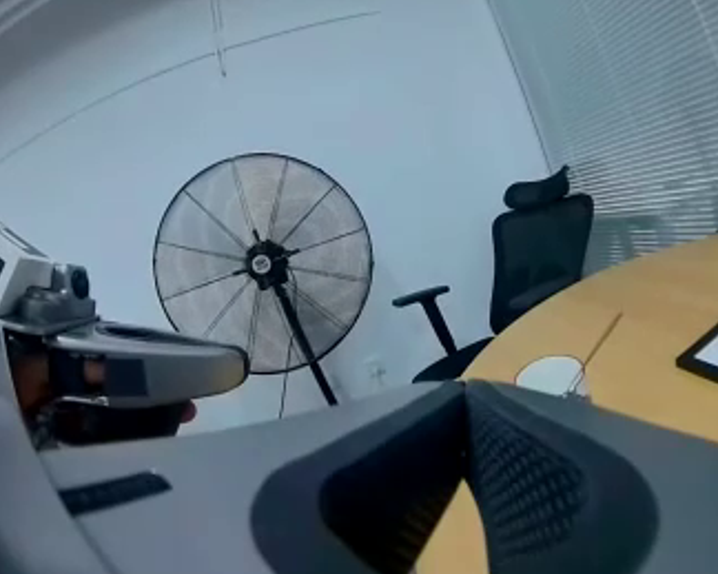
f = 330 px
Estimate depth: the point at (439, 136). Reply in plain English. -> The distance from the camera to the point at (439, 136) is 143.4cm.
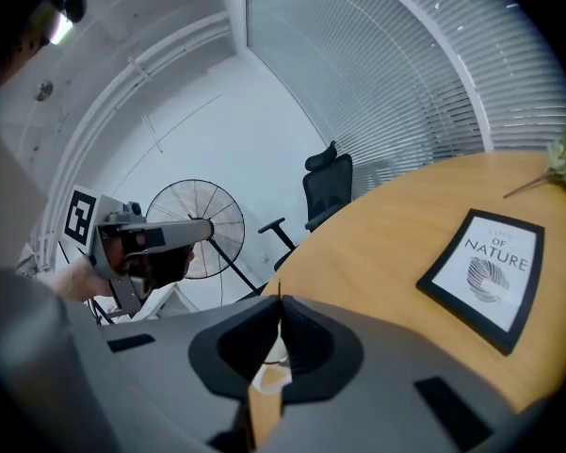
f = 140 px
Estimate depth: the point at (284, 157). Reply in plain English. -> The distance from the camera to the point at (284, 157) is 124.7cm.
